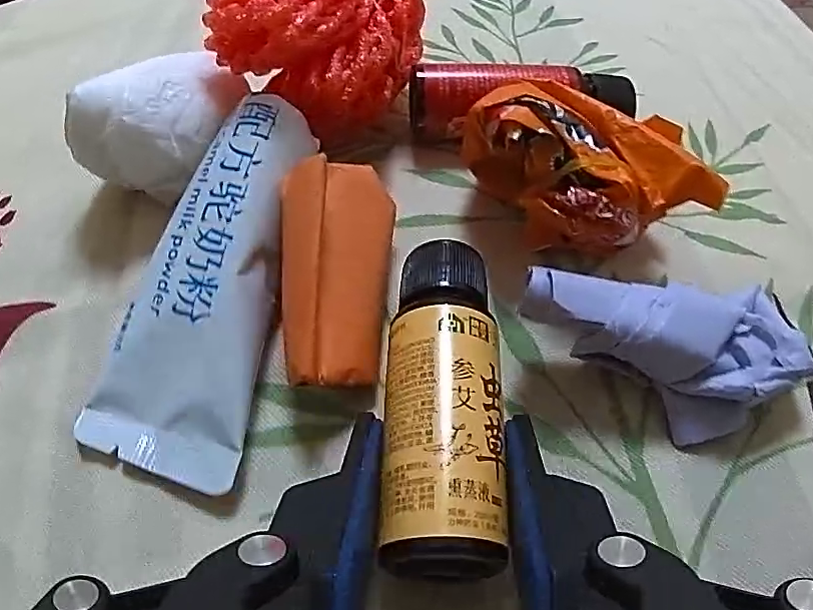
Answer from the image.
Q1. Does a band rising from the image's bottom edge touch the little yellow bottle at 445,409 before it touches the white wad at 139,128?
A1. Yes

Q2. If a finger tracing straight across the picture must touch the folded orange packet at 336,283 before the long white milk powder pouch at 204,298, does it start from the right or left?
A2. Right

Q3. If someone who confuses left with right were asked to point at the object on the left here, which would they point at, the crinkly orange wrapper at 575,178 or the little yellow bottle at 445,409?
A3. The crinkly orange wrapper

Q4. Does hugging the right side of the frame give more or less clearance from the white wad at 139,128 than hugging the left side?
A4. More

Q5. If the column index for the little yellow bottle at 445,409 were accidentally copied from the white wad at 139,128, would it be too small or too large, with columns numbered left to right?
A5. Too small

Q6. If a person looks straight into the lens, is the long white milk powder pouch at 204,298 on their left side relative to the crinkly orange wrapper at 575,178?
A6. No

